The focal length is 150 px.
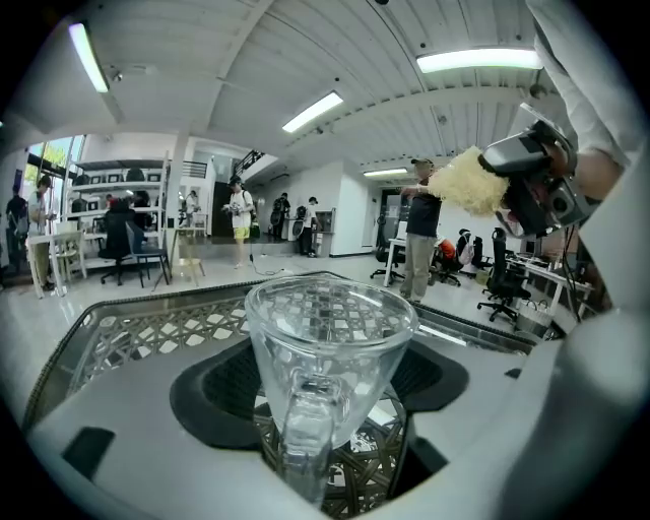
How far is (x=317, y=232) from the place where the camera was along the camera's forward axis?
14.049 feet

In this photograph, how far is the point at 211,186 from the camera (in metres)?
3.955

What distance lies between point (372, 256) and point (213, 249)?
4616mm

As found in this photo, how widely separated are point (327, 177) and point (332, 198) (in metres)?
0.679

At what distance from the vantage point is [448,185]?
0.293 feet

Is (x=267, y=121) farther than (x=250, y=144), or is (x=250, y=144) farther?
(x=250, y=144)

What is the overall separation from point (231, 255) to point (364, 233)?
404.8 cm

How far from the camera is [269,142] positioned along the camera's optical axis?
9.908 feet

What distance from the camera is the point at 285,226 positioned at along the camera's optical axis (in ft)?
16.137

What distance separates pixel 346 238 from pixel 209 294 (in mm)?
4365

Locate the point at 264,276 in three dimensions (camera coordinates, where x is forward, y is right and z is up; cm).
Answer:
(222.9, -93.5, -25.7)

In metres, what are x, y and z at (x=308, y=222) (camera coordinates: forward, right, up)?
(4.256, -0.509, 1.048)

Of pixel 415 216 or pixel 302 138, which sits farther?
pixel 302 138

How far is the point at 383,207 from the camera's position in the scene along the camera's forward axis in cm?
548.8

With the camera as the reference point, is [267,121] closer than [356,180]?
Yes

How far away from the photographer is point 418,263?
140.0 cm

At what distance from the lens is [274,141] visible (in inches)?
120.31
